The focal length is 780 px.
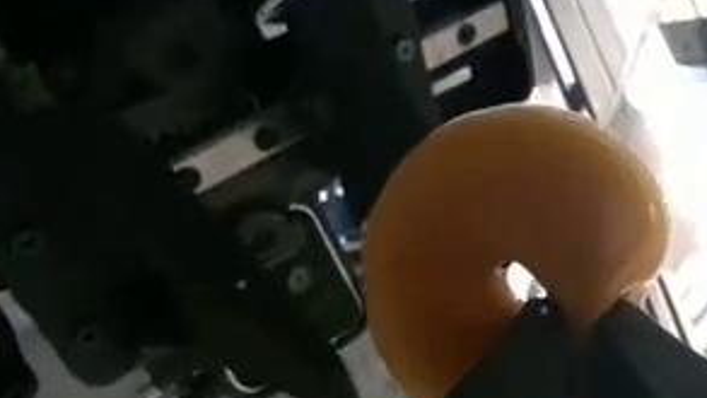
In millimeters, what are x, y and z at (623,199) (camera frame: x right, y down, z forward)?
(37, 0, 104)

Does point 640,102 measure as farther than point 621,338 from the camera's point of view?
Yes

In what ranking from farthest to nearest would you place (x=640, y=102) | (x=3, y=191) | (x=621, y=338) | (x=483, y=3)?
(x=640, y=102) > (x=483, y=3) > (x=3, y=191) > (x=621, y=338)

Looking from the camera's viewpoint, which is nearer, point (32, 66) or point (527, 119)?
point (527, 119)

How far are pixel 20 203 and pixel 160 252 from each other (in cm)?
2.4

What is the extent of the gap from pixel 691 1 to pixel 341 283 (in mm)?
3626

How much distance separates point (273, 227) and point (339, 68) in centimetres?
4.8

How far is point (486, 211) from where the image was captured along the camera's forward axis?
4.28 inches

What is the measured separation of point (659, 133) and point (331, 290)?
3.112 meters

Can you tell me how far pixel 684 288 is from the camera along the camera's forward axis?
10.479ft

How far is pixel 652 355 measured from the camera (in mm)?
82

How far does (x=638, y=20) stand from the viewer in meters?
3.773

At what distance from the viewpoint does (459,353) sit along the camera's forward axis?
0.360ft

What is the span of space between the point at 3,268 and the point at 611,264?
107 mm

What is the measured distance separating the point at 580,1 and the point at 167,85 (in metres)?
4.378

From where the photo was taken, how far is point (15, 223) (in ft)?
0.494

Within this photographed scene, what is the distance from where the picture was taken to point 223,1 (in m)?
0.180

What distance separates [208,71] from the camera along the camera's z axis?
0.180 m

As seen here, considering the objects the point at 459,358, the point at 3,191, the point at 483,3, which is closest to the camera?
the point at 459,358

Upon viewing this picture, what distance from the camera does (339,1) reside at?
0.163 metres

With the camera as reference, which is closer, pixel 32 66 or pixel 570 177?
pixel 570 177

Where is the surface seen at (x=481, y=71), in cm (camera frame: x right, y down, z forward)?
(3.4, -3.3, 20.3)

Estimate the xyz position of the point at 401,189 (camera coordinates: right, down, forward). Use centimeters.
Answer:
(0.7, -0.1, 11.2)
